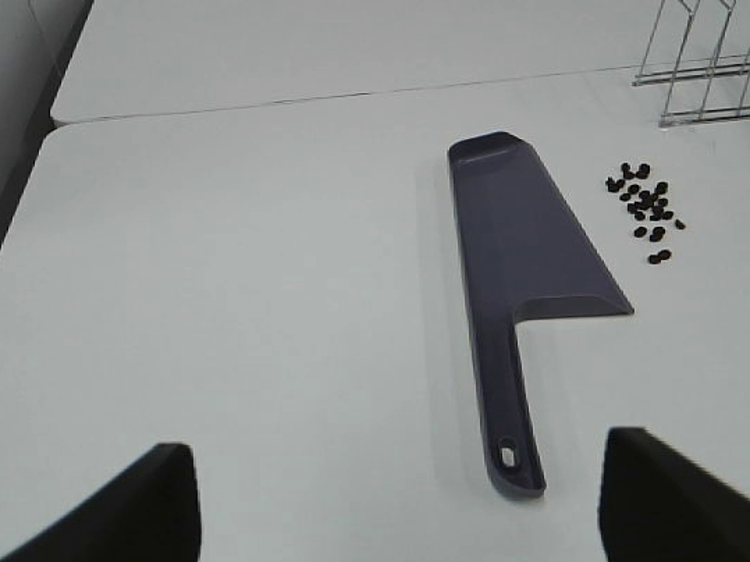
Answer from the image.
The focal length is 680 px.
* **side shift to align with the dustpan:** right: 100 mm
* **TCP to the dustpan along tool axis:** 357 mm
